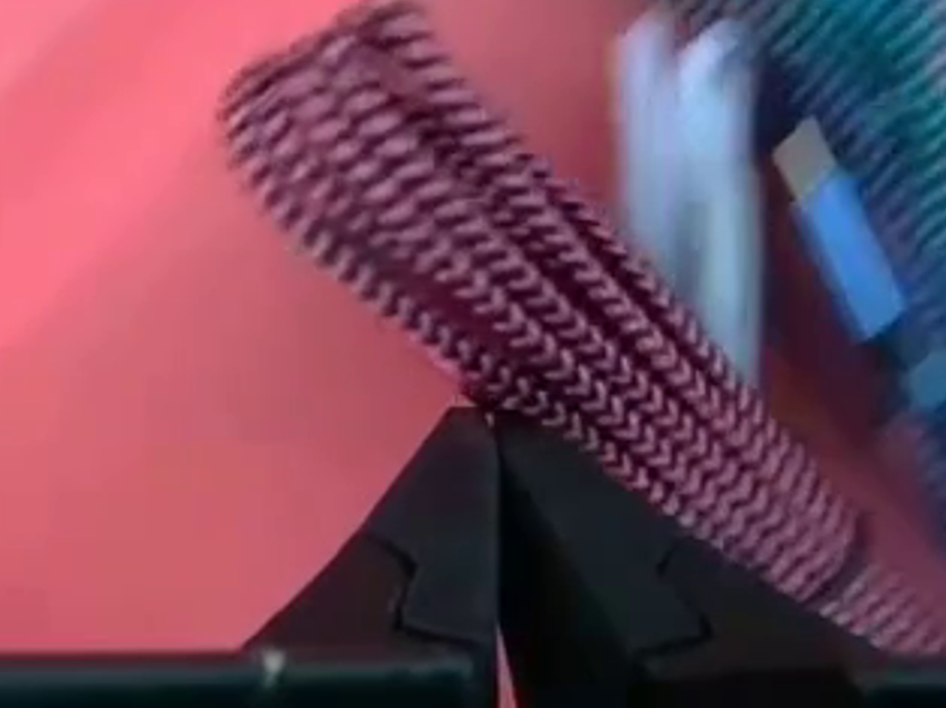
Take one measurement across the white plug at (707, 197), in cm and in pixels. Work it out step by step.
True span ≈ 1.6 cm
Opposite edges: (622, 202), (760, 195)
Span in pixels = sqrt((760 - 622)^2 + (202 - 195)^2) = 138 px
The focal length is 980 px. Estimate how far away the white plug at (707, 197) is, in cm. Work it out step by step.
Distance from the camera = focal length * true span / span in pixels = 980 * 1.6 / 138 = 11.4 cm
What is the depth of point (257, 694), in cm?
3.5
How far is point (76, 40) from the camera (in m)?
0.130
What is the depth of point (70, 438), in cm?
13.4
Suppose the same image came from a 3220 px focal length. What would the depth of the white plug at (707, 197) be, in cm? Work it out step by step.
Distance from the camera = focal length * true span / span in pixels = 3220 * 1.6 / 138 = 37.3 cm
